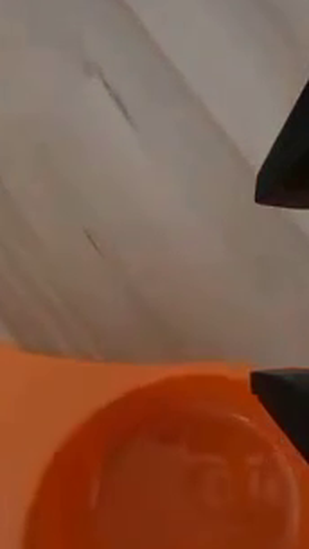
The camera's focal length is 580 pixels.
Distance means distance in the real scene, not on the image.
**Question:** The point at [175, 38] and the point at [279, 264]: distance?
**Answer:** 8.2 centimetres

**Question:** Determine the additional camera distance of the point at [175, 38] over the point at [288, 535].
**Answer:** 3.8 centimetres

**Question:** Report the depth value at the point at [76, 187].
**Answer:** 19.0 centimetres

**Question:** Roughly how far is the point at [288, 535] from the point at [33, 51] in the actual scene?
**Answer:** 17.1 centimetres

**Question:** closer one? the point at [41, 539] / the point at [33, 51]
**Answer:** The point at [41, 539]

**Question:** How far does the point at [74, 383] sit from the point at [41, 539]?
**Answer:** 3.8 centimetres

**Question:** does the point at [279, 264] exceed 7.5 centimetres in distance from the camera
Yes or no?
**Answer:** Yes

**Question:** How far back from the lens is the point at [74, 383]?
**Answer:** 12.9 centimetres

